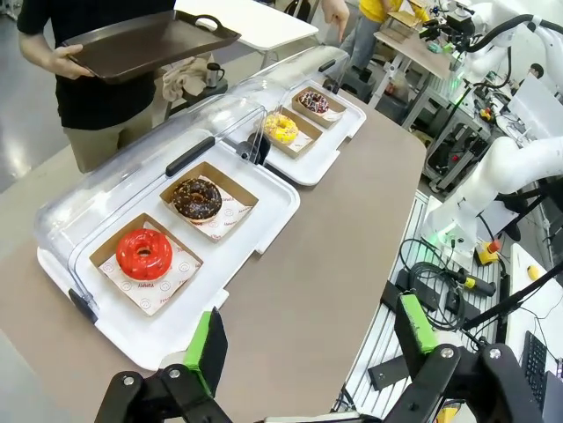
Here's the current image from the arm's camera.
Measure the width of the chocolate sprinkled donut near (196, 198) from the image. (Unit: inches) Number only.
3.5

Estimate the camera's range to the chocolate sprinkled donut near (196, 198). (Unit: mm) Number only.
575

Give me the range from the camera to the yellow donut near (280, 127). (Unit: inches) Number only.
30.9

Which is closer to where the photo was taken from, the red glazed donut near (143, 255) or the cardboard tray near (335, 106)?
red glazed donut

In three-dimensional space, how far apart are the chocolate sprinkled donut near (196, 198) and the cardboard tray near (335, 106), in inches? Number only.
23.3

